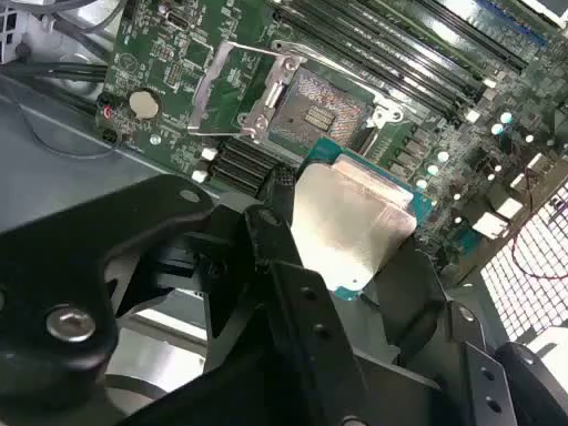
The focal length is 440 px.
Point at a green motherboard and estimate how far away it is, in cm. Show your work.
Pixel: (442, 80)
Edges: (99, 123), (554, 123)
Size in pixels = 554 - 99 = 455 px
Real size ~ 32.9 cm
Depth = focal length * real size / size in pixels = 440 * 32.9 / 455 = 31.8 cm
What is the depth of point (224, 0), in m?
0.273
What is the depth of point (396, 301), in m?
0.136
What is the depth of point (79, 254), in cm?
7.3
